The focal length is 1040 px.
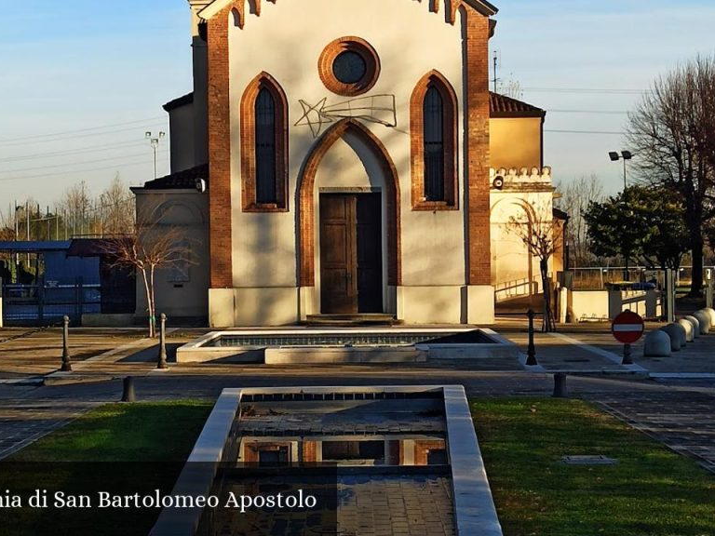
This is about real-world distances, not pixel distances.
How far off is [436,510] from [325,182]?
26.1 m

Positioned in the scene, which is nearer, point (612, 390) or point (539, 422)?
point (539, 422)

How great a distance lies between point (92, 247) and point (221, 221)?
36.5 feet

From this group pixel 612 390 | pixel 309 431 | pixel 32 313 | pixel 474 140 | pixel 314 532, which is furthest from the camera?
pixel 32 313

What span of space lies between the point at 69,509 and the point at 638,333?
1393 centimetres

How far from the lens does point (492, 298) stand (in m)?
33.7

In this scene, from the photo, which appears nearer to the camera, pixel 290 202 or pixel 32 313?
pixel 290 202

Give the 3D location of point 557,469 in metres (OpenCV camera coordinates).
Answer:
(1.98, 2.00, 10.36)

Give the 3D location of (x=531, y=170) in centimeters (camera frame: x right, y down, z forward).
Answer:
(706, -396, 4241)

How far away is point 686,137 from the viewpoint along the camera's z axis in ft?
147

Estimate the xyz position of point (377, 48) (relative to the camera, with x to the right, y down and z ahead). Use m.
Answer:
(0.65, -7.16, 34.09)

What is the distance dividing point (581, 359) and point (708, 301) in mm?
15182

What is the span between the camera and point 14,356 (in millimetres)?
24729

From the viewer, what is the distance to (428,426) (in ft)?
44.6

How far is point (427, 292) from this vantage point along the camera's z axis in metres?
33.8

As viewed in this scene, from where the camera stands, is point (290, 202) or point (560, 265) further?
point (560, 265)

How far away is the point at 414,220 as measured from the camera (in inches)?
1338

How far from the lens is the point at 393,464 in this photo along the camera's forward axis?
1123cm

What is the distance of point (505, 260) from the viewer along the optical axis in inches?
1693

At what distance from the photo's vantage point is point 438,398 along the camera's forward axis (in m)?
14.9

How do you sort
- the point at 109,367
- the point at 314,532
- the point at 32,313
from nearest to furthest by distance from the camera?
the point at 314,532
the point at 109,367
the point at 32,313

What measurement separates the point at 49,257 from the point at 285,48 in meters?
27.1

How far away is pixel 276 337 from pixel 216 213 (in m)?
8.47
